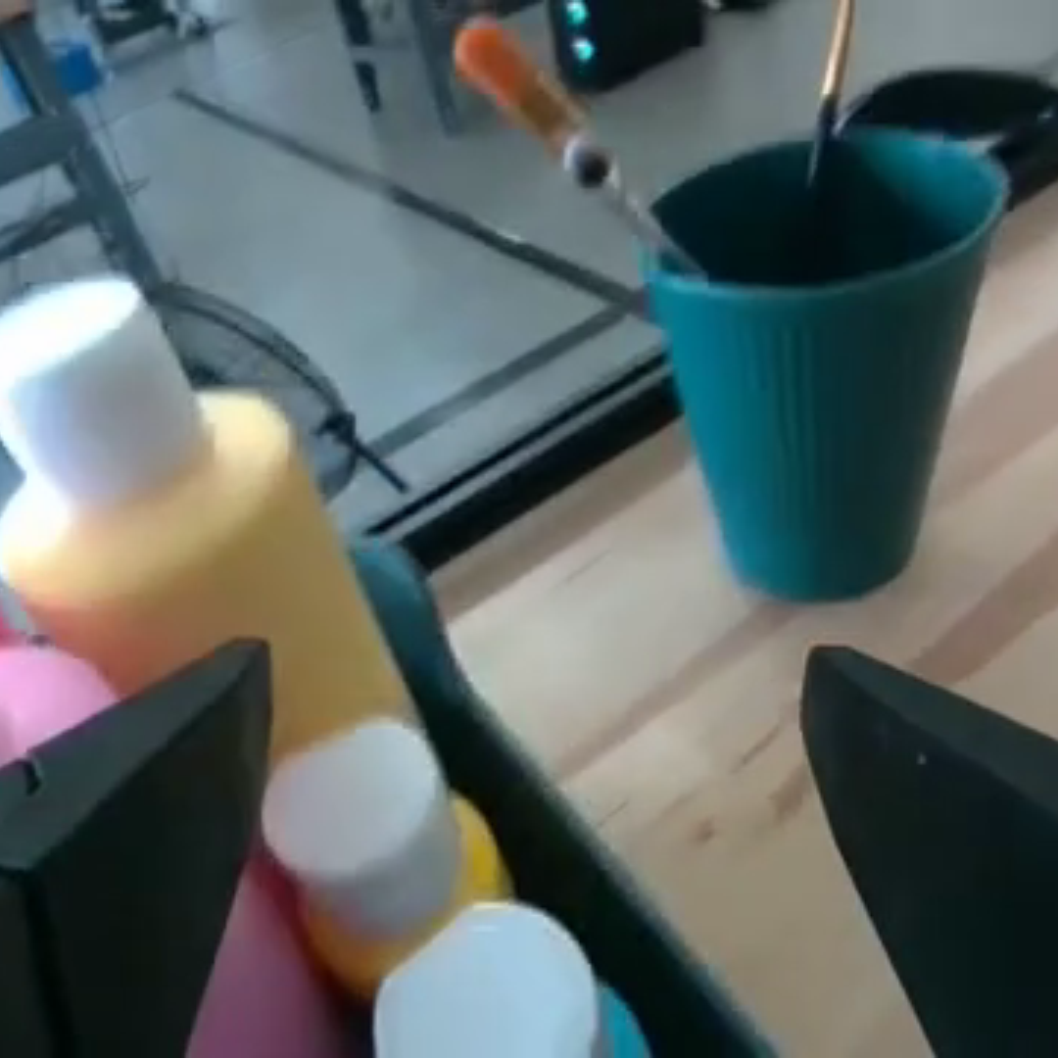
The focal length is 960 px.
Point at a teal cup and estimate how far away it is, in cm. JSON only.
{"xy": [818, 321], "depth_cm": 19.8}
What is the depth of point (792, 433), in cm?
22.4
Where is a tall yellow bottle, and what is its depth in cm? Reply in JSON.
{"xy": [166, 539], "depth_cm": 13.0}
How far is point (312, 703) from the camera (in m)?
0.151
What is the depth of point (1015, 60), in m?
2.545
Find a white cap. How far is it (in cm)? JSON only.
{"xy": [80, 395], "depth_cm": 12.4}
